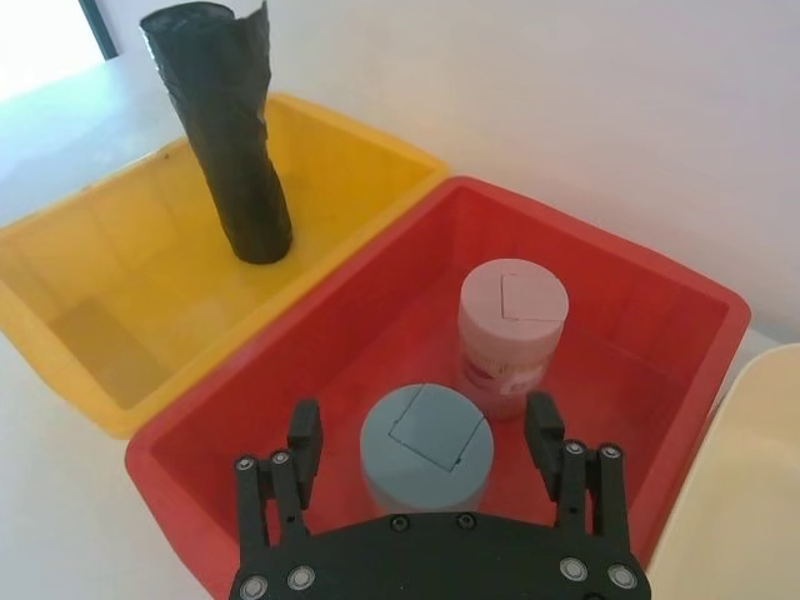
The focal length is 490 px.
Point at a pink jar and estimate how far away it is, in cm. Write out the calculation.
Pixel: (515, 303)
Edge pixels: (461, 337), (558, 339)
Apparent span = √((558 − 461)² + (339 − 337)²) = 97 px
Real span ≈ 4.3 cm
Distance from the camera = focal length × real span ÷ apparent span = 490 × 4.3 ÷ 97 = 21.7 cm
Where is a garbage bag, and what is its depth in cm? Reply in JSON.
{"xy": [209, 53], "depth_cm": 22.6}
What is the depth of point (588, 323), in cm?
29.3
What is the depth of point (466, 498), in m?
0.159
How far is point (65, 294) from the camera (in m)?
0.328
